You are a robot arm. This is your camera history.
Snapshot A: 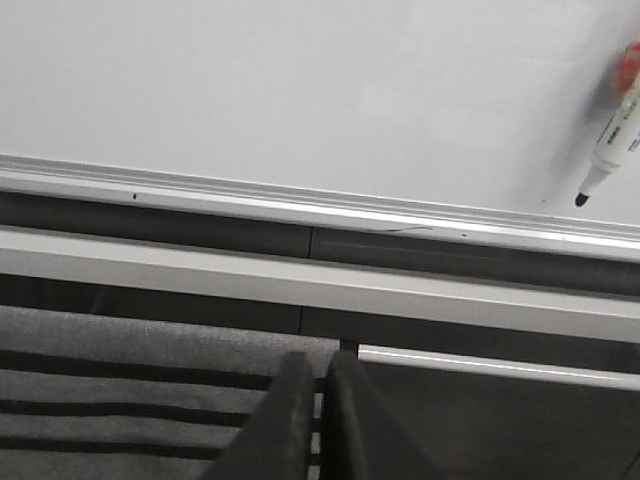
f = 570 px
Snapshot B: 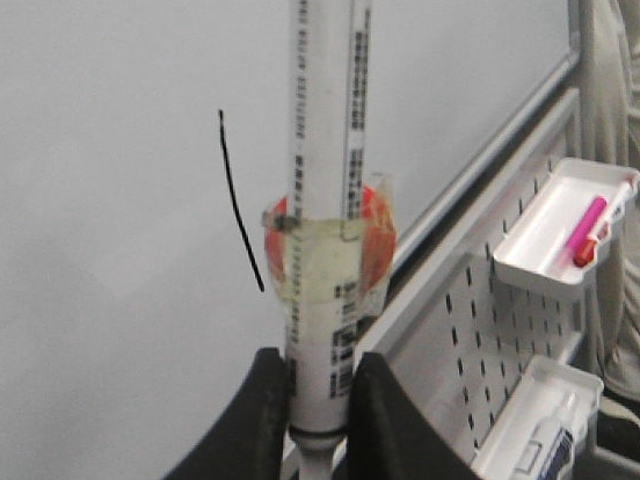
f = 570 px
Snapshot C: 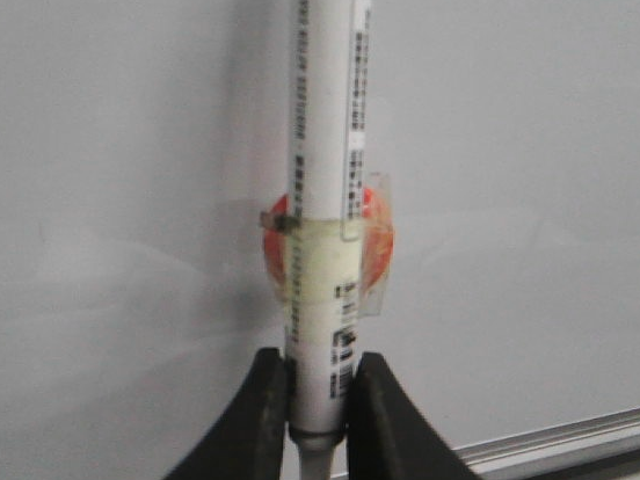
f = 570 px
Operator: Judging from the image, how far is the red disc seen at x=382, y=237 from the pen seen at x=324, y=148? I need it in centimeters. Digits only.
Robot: 2.9
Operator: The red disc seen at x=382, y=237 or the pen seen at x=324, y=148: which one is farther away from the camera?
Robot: red disc
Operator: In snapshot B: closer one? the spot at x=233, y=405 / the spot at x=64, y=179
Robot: spot at x=233, y=405
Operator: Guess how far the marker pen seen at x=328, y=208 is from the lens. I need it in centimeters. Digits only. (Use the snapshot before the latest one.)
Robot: 9.9
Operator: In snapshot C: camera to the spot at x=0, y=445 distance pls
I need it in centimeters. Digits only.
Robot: 15.1
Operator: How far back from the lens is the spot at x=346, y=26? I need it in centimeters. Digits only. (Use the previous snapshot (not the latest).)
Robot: 9.3
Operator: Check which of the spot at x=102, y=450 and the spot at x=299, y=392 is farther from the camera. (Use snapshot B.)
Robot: spot at x=102, y=450
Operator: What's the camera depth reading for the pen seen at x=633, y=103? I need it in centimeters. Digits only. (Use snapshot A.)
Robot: 23.0
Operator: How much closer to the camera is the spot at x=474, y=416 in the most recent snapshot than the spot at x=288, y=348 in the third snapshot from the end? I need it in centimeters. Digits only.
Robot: 13.6
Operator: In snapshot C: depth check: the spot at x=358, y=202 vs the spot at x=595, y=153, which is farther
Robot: spot at x=595, y=153
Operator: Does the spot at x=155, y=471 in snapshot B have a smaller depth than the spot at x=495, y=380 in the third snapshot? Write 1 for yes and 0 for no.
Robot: 0
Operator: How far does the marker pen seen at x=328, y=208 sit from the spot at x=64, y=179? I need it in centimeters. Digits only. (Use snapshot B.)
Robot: 16.6
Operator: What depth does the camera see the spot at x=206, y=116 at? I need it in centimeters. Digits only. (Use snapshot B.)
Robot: 27.2
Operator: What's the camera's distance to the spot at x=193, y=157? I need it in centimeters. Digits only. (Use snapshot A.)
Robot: 27.1
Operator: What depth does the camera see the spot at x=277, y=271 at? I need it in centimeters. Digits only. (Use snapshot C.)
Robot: 11.4
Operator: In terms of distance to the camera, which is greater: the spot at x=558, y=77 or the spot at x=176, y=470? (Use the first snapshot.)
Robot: spot at x=176, y=470
